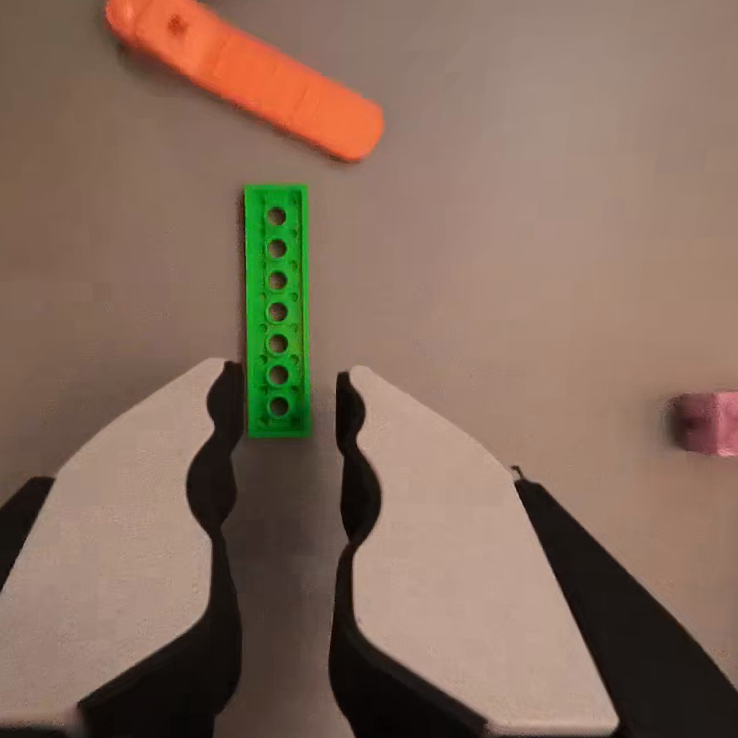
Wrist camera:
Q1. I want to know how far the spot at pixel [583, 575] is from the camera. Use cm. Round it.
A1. ~8 cm

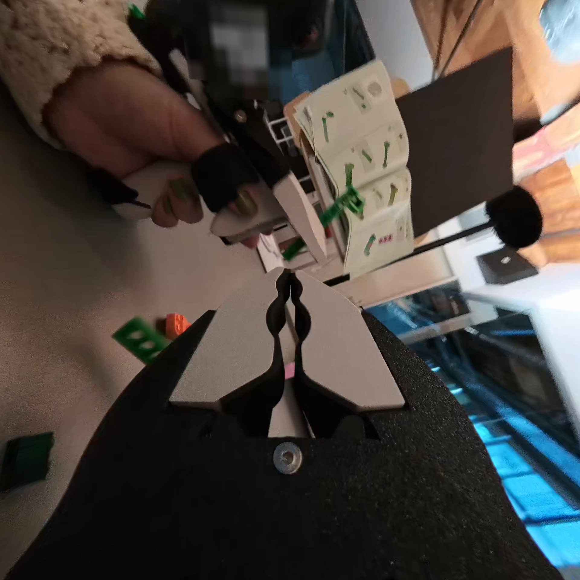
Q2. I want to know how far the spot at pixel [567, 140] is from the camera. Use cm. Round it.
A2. ~191 cm

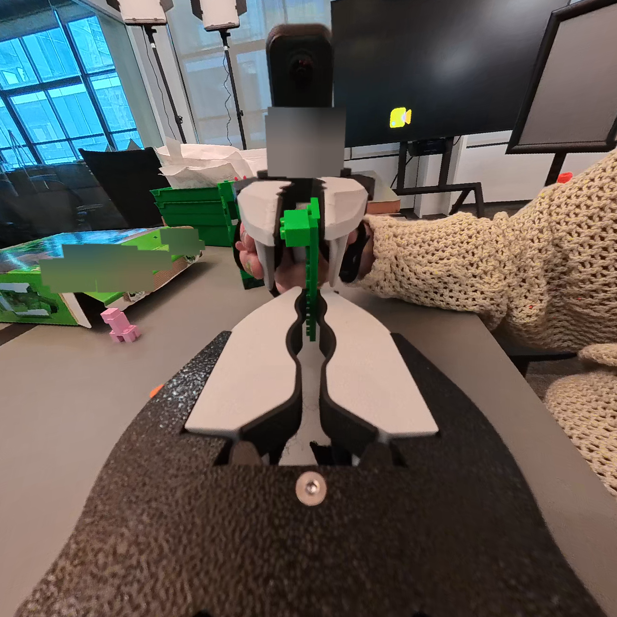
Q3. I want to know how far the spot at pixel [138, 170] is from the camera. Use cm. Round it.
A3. ~128 cm

